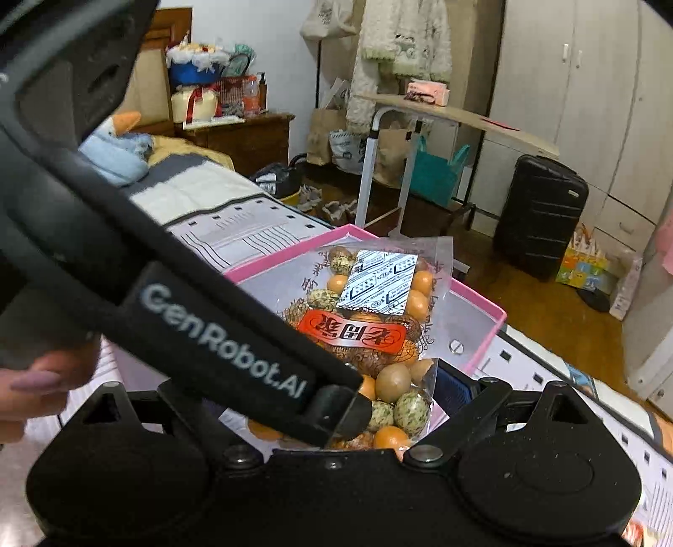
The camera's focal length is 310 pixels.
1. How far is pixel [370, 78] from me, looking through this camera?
108.5 cm
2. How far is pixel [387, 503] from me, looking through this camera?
4.4 cm
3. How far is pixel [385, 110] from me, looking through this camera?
78.5 cm
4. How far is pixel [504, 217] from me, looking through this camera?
126.7 cm
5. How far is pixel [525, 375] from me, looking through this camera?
33.1 cm
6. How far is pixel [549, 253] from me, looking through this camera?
118.4 cm
